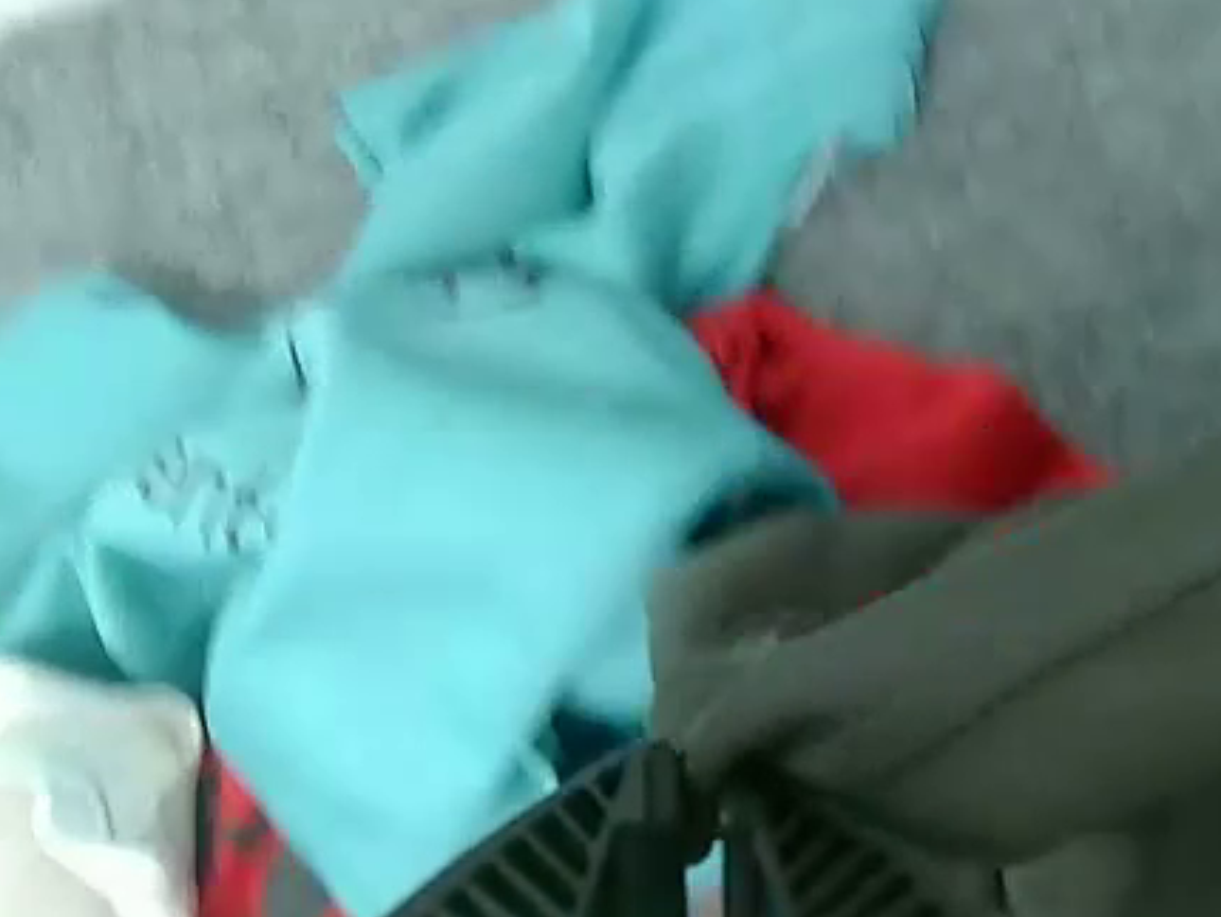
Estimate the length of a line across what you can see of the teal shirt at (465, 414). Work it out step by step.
True size ≈ 21.4 cm
Opposite edges: (110, 677), (920, 78)
Size in the image = √((920 - 110)² + (677 - 78)²) = 1007 px
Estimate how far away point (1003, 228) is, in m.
0.285
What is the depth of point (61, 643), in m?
0.268
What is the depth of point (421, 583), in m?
0.205
